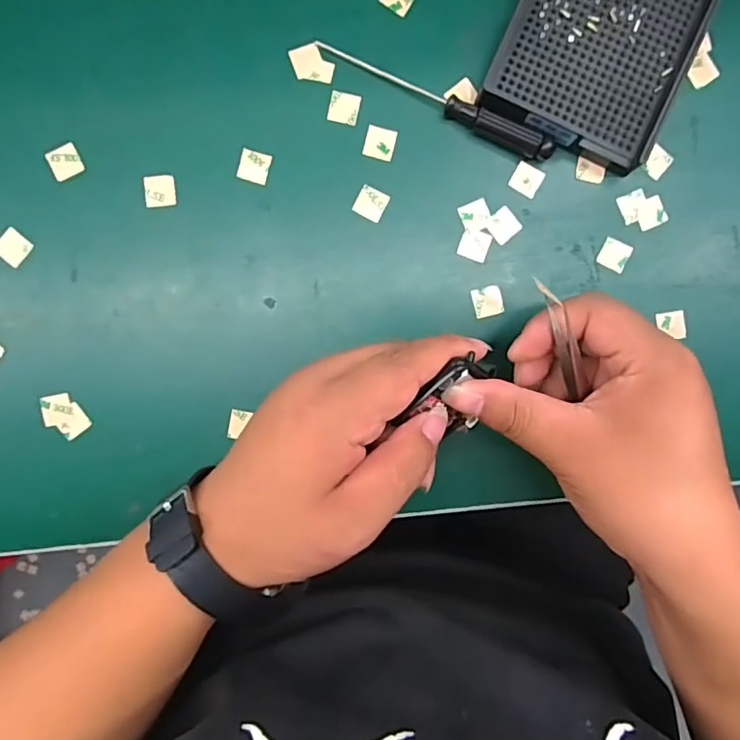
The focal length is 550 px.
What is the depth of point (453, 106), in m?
0.276
